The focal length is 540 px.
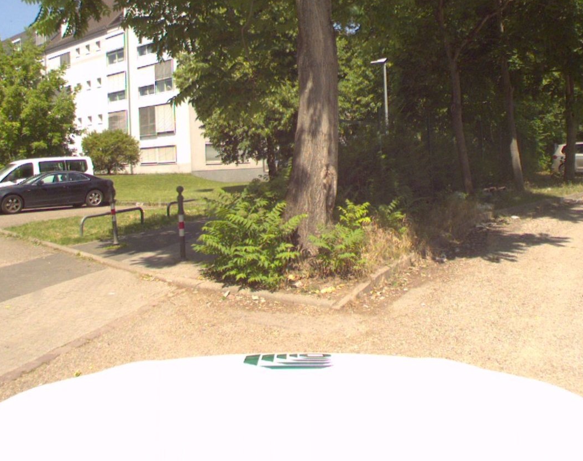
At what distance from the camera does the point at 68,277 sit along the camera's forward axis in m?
7.00

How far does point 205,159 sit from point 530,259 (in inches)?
1283

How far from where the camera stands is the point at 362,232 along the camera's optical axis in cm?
641

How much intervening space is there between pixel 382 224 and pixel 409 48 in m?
5.14

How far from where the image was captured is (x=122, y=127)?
4208cm

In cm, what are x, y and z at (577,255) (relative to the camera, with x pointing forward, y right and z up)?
(719, 370, -29)

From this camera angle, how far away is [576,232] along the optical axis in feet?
29.3

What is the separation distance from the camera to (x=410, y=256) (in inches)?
270

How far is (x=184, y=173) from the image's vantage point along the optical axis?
36736 millimetres

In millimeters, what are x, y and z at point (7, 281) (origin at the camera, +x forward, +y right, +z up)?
(6799, -3570, -610)

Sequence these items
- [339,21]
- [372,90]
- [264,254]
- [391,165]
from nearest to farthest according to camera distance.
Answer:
[264,254], [339,21], [391,165], [372,90]

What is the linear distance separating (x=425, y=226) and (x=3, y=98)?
2521 centimetres

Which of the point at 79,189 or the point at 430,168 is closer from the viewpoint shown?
the point at 430,168

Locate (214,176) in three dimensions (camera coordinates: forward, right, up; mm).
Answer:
(38470, -5659, 3951)

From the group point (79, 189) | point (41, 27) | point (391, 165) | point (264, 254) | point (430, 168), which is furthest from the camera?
point (79, 189)

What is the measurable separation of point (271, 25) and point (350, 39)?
58.1 inches

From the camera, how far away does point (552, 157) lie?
97.4 ft

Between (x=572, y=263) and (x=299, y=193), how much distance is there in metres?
3.48

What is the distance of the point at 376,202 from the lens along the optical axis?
8.52 m

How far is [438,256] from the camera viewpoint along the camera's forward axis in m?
7.34

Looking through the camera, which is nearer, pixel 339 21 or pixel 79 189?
pixel 339 21

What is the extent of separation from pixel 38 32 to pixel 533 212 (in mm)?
10074

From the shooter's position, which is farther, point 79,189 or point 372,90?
point 372,90
